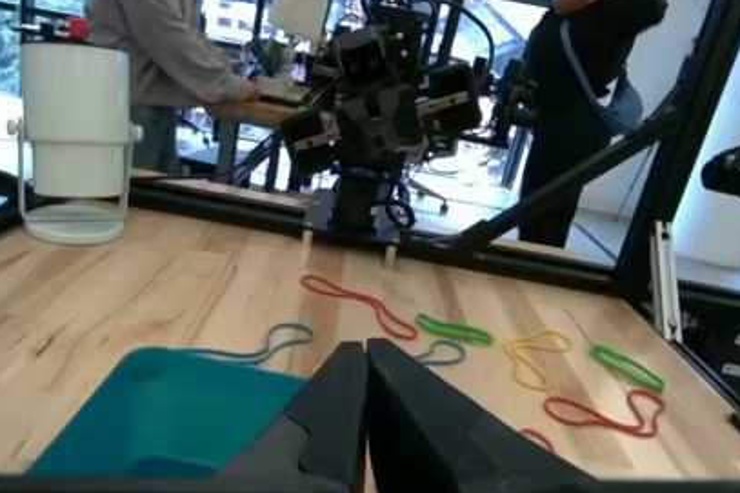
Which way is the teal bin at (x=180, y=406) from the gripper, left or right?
left
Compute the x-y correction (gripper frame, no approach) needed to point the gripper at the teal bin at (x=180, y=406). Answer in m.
0.089 m left, 0.138 m down
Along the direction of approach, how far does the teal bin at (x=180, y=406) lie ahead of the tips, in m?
0.195 m
